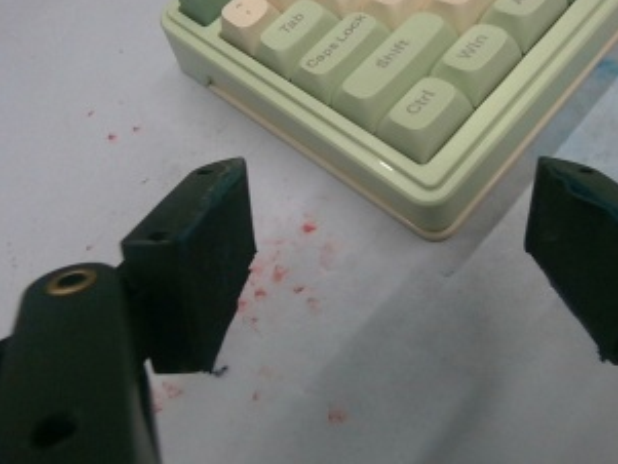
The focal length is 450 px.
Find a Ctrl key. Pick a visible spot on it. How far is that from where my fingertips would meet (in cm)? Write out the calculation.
Where the fingertips would meet: pixel (387, 198), depth ≈ 10.8 cm
Ctrl key: pixel (432, 109), depth ≈ 11.9 cm
Forward = object depth - fingertip depth = 11.9 - 10.8 = 1.1 cm
Right of the fingertips ≈ 1.2 cm
Down from the fingertips ≈ -2.4 cm
Straight-line distance = √(forward² + right² + down²) = √(1.1² + 1.2² + (-2.4)²) = 2.9 cm
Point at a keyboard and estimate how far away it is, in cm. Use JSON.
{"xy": [407, 70], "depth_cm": 12.8}
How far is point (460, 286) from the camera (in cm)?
12.6
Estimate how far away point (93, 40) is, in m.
0.23
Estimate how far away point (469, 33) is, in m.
0.13
